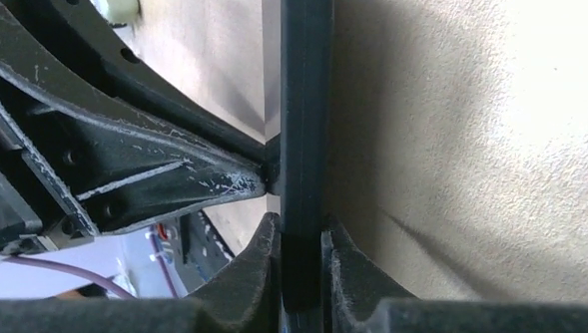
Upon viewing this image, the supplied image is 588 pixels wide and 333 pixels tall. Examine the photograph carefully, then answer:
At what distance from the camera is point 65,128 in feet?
0.58

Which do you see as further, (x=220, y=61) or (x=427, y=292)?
(x=220, y=61)

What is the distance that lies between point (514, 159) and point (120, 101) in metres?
0.14

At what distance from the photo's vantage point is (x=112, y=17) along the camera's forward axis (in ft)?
1.19

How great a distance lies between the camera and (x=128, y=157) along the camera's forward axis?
18.1 centimetres

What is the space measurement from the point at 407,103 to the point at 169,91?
0.11 meters

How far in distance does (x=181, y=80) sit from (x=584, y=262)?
0.930 ft

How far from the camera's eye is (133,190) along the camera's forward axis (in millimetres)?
195

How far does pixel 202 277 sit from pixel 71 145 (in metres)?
0.24

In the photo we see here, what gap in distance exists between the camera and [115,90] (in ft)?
0.62

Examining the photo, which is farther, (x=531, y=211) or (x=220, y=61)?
(x=220, y=61)

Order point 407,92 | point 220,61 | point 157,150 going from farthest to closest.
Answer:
point 220,61 → point 157,150 → point 407,92

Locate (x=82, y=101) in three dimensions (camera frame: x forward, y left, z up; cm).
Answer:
(16.3, 7.8, 2.4)

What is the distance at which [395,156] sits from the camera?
0.474ft

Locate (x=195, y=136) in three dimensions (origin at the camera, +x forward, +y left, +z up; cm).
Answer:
(18.0, 4.0, 1.2)

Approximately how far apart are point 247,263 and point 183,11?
231mm

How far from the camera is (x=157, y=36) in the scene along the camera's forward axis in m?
0.35

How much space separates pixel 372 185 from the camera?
159mm

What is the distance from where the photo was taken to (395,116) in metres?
0.14

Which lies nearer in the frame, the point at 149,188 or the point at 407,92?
the point at 407,92

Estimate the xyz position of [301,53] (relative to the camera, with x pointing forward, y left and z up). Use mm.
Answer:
(111, -2, 29)

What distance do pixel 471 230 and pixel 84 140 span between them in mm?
150

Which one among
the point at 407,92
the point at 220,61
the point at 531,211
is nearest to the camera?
the point at 531,211
